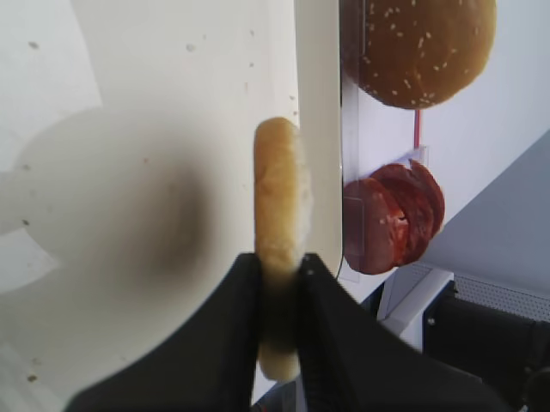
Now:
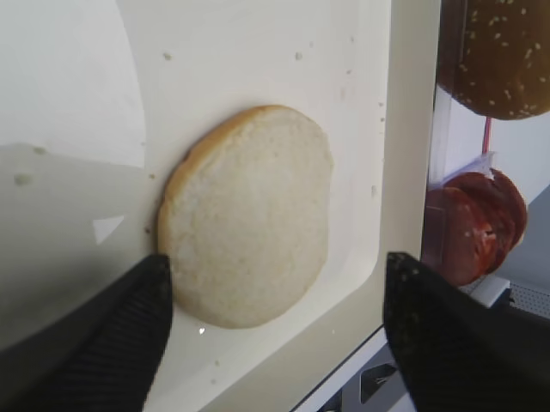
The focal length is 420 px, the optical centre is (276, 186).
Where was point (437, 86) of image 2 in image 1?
[345, 80]
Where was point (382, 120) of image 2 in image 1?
[295, 114]
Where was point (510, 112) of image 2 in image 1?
[412, 101]
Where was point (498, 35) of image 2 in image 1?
[393, 26]
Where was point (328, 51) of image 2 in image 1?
[224, 43]
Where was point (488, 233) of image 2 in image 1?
[401, 219]
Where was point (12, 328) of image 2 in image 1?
out of view
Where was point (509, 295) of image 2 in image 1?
[453, 287]
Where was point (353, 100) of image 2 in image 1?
[258, 93]
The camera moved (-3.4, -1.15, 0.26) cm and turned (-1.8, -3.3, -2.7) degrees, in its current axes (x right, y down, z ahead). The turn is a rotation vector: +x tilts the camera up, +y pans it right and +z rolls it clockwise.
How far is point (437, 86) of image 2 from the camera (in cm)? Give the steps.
Match in image 1: (345, 80)
Lens distortion: small
Corrected for the turn = (345, 80) rotated by (1.8, 3.3, 2.7) degrees = (376, 69)
Shift in x = 376 - 437 = -61 px
Pixels from centre = 376 - 276 = 100 px
Depth = (focal length * move right - pixels from centre * move ahead) / shift = (420 * (-3.4) - 100 * 0.26) / (-61) = (-1428 - 26) / (-61) = -1454 / (-61) = 23.8 cm
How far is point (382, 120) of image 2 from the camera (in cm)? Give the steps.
Match in image 1: (295, 114)
Lens distortion: small
Corrected for the turn = (295, 114) rotated by (1.8, 3.3, 2.7) degrees = (323, 102)
Shift in x = 323 - 382 = -59 px
Pixels from centre = 323 - 276 = 47 px
Depth = (focal length * move right - pixels from centre * move ahead) / shift = (420 * (-3.4) - 47 * 0.26) / (-59) = (-1428 - 12.22) / (-59) = -1440.22 / (-59) = 24.4 cm
